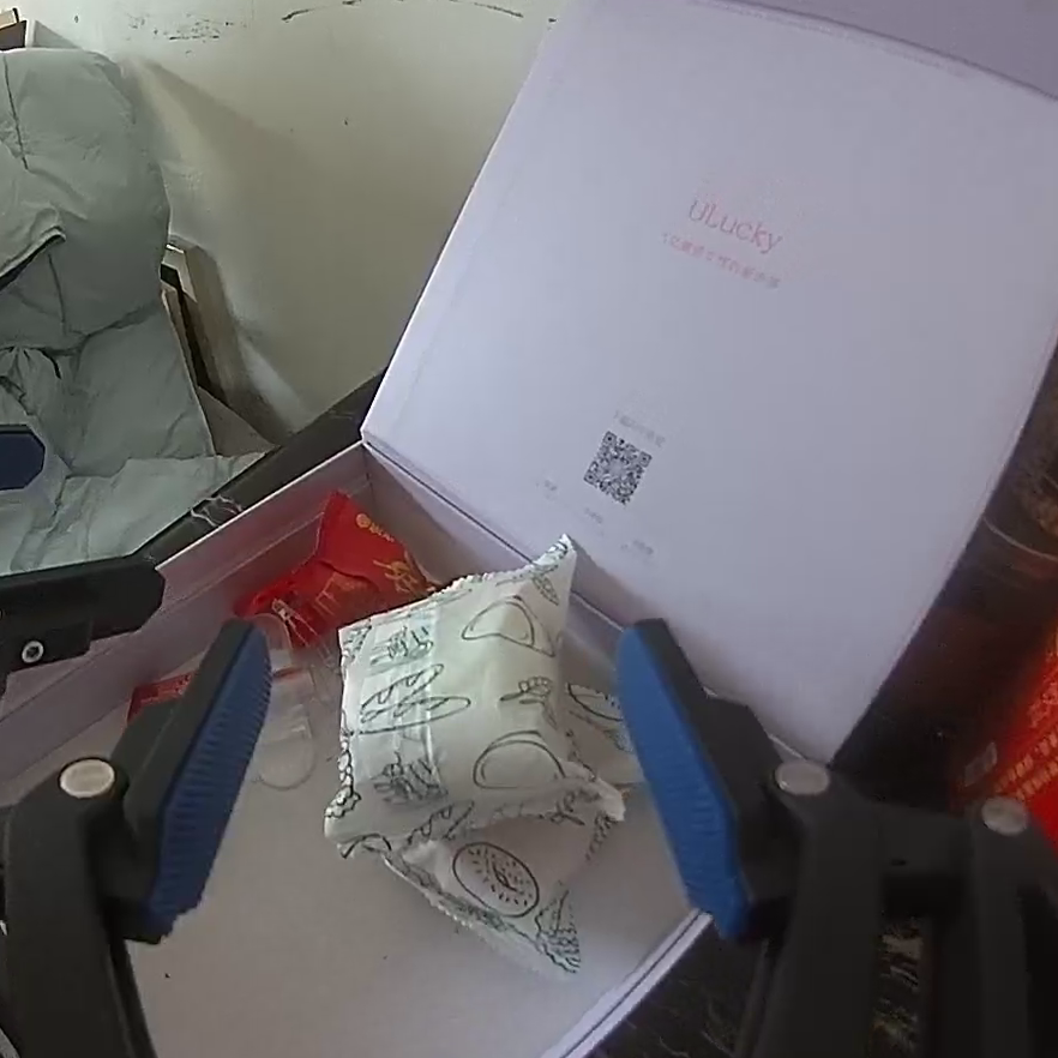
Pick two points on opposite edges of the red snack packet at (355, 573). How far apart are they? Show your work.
True size ≈ 5.9 cm
Edge pixels: (295, 645), (389, 533)
Size in pixels = √((389 − 295)² + (645 − 533)²) = 146 px
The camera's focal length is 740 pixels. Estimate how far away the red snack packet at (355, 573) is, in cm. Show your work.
Distance = focal length × true size / size in pixels = 740 × 5.9 / 146 = 29.9 cm
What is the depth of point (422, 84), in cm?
47.7
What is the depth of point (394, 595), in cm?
27.7
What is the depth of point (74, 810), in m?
0.067
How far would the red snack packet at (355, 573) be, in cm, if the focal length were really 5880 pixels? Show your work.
Distance = focal length × true size / size in pixels = 5880 × 5.9 / 146 = 237.6 cm
